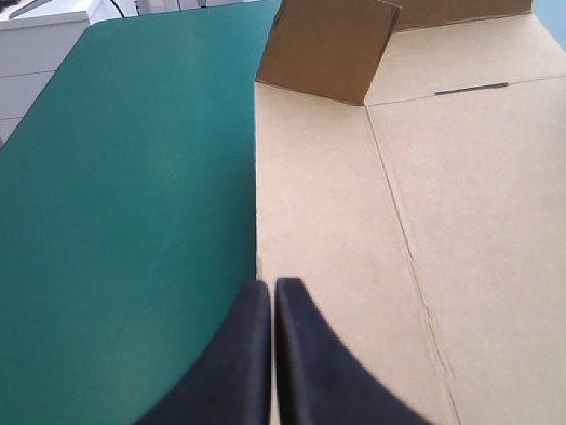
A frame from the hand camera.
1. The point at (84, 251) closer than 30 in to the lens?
yes
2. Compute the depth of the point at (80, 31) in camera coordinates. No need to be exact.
About 53 in.
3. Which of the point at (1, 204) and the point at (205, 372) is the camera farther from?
The point at (1, 204) is more distant.
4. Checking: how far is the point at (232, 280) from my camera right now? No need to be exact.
The point at (232, 280) sits about 14 in away.
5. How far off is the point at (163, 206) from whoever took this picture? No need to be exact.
17 in.
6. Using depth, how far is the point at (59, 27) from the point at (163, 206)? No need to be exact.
Just about 44 in.
